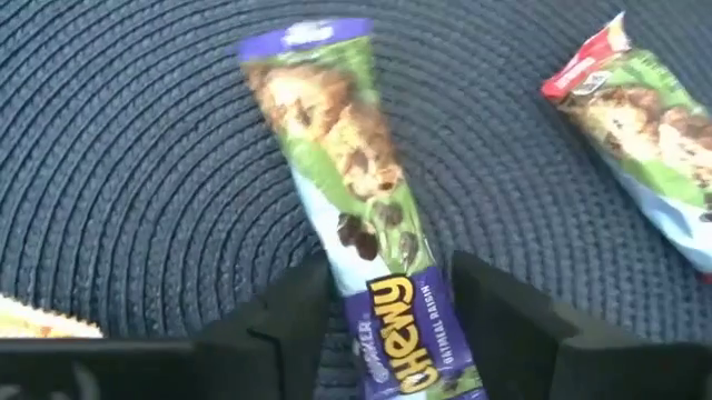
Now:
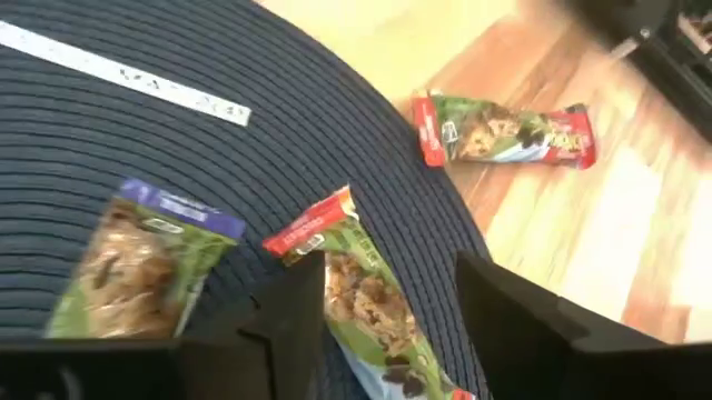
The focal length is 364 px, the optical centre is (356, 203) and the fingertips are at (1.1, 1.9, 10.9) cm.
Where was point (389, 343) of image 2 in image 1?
[710, 180]
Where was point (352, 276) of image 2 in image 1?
[653, 109]
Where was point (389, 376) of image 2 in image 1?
[710, 214]
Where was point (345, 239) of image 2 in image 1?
[636, 70]
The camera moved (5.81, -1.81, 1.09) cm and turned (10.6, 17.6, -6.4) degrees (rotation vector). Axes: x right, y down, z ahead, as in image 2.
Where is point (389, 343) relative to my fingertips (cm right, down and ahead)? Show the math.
Same point in image 1: (710, 180)
Lens distortion: small
With the camera's turn undone = (710, 180) rotated by (-10.6, -17.6, 6.4) degrees = (538, 273)
Parallax in x = 538 - 389 = 149 px
Pixels from centre = 538 - 356 = 182 px
Depth = (focal length * move right - pixels from centre * move ahead) / parallax = (364 * 5.81 - 182 * 1.09) / 149 = (2114.84 - 198.38) / 149 = 1916.46 / 149 = 12.9 cm
Right of the camera = (x - centre x) * depth / focal length = (389 - 356) * 12.9 / 364 = 1.2 cm
Down from the camera = (y - centre y) * depth / focal length = (343 - 203) * 12.9 / 364 = 5.0 cm
Offset = (right, down, depth) - fingertips = (1.2, 5.0, 12.9) - (1.1, 1.9, 10.9) = (0.1, 3.1, 2.0) cm
Between the fingers? no
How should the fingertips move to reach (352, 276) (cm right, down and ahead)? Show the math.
Same point in image 1: (653, 109)
Lens distortion: small
With the camera's turn undone = (653, 109) rotated by (-10.6, -17.6, 6.4) degrees = (500, 210)
Parallax in x = 500 - 352 = 148 px
Pixels from centre = 500 - 356 = 144 px
Depth = (focal length * move right - pixels from centre * move ahead) / parallax = (364 * 5.81 - 144 * 1.09) / 148 = (2114.84 - 156.96) / 148 = 1957.88 / 148 = 13.2 cm
Right of the camera = (x - centre x) * depth / focal length = (352 - 356) * 13.2 / 364 = -0.1 cm
Down from the camera = (y - centre y) * depth / focal length = (276 - 203) * 13.2 / 364 = 2.6 cm
Offset = (right, down, depth) - fingertips = (-0.1, 2.6, 13.2) - (1.1, 1.9, 10.9) = (-1.2, 0.7, 2.3) cm
Between the fingers? no
